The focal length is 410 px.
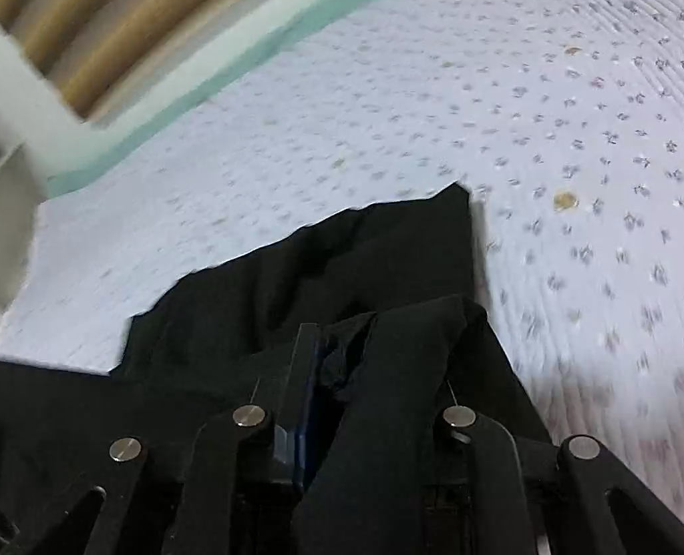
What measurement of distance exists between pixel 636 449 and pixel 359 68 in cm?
67.1

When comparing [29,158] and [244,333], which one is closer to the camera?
[244,333]

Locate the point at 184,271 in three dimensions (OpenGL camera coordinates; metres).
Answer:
(-0.239, 0.006, -0.599)

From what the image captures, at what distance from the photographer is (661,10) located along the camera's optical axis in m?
0.29

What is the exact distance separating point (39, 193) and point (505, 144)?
1592mm

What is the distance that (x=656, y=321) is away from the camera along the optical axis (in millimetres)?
221

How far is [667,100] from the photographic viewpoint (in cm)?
29.2

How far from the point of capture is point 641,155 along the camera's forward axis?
0.943 ft

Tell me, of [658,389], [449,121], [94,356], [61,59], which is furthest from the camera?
[61,59]

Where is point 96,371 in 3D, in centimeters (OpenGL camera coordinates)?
(-40.6, -16.4, -58.9)

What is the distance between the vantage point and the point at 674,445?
0.574ft

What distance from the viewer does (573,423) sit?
0.732ft

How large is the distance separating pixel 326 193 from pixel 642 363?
1.358ft

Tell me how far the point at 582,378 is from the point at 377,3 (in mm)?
792

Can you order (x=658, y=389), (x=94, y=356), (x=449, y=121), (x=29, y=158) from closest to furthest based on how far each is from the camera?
(x=658, y=389) < (x=449, y=121) < (x=94, y=356) < (x=29, y=158)

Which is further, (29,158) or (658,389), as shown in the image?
(29,158)

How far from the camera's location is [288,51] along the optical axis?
81.6 cm

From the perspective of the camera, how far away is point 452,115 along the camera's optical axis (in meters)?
0.47

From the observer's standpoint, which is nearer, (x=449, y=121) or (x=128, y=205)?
(x=449, y=121)

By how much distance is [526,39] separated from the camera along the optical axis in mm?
455

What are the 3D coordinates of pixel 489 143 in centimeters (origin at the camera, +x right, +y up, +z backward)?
(15.9, 14.2, -40.8)

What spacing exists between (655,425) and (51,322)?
105.8 centimetres

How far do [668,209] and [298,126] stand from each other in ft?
1.85
